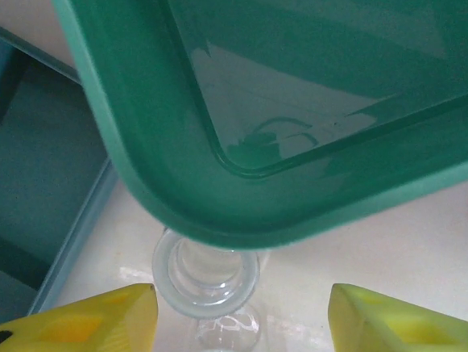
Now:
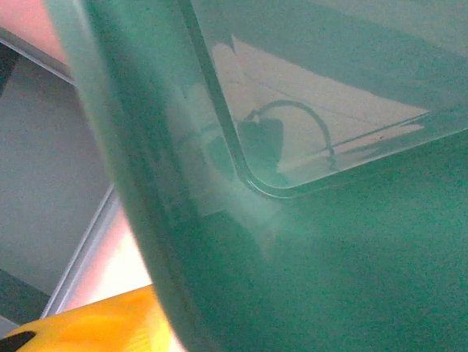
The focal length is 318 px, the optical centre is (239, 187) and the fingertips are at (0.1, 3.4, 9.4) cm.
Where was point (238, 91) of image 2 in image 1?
[216, 95]
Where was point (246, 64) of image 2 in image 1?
[221, 67]
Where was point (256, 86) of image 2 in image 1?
[231, 89]
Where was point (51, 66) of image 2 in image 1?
[62, 70]
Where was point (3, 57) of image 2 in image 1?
[18, 61]
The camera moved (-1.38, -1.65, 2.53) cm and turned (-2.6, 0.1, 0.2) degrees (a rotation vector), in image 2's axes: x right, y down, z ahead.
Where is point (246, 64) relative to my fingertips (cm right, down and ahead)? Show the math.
Match in image 1: (221, 67)
Lens distortion: small
Without the rotation = (221, 67) rotated by (2.6, -0.1, -0.2) degrees = (220, 50)
Parallax in x = 220 − 246 = -26 px
Pixels from centre = 220 − 239 = -19 px
Depth = (focal length × move right − pixels from centre × move ahead) / parallax = (318 × (-1.38) − (-19) × 2.53) / (-26) = (-438.84 − (-48.07)) / (-26) = -390.77 / (-26) = 15.0 cm
Right of the camera = (x − centre x) × depth / focal length = (246 − 239) × 15.0 / 318 = 0.3 cm
Down from the camera = (y − centre y) × depth / focal length = (64 − 187) × 15.0 / 318 = -5.8 cm
From the fingertips = (right, down, depth) − fingertips = (0.3, -5.8, 15.0) − (0.1, 3.4, 9.4) = (0.2, -9.2, 5.6) cm
Between the fingers? no
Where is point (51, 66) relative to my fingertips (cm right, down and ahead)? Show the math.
Match in image 1: (62, 70)
Lens distortion: small, but the parallax is too slight for a reliable depth
Depth by eye ≈ 11.9 cm
Right of the camera = (x − centre x) × depth / focal length = (51 − 239) × 11.9 / 318 = -7.0 cm
Down from the camera = (y − centre y) × depth / focal length = (66 − 187) × 11.9 / 318 = -4.5 cm
From the fingertips = (right, down, depth) − fingertips = (-7.0, -4.5, 11.9) − (0.1, 3.4, 9.4) = (-7.1, -7.9, 2.5) cm
Between the fingers? no
